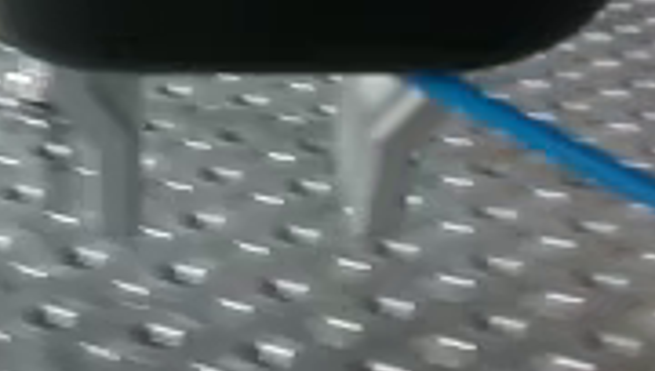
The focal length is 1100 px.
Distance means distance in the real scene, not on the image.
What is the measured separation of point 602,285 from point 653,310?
0.01 metres

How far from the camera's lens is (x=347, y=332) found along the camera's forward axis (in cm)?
20.5

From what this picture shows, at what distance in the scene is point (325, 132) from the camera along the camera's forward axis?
0.890 ft

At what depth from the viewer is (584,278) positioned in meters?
0.23

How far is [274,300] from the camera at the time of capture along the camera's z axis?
210 millimetres

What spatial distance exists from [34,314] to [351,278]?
0.06 m

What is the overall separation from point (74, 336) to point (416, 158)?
10.2 cm

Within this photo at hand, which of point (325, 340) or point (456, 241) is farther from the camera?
point (456, 241)

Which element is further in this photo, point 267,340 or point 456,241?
point 456,241

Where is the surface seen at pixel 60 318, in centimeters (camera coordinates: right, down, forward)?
(-4.9, 2.4, 19.8)

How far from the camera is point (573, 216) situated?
24.9cm

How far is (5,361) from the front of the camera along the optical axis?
0.18 metres

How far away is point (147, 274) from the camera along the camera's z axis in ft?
0.69

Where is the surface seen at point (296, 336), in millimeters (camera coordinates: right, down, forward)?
(-6, 27, 201)

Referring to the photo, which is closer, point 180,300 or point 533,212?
point 180,300

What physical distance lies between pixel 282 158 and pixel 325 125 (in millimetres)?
21

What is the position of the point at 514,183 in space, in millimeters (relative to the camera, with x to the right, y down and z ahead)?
(42, -1, 259)

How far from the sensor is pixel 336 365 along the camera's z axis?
0.642 feet

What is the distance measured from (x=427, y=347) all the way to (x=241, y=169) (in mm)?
69

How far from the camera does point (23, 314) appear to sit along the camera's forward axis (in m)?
0.20

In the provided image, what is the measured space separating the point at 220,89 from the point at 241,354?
0.350 feet
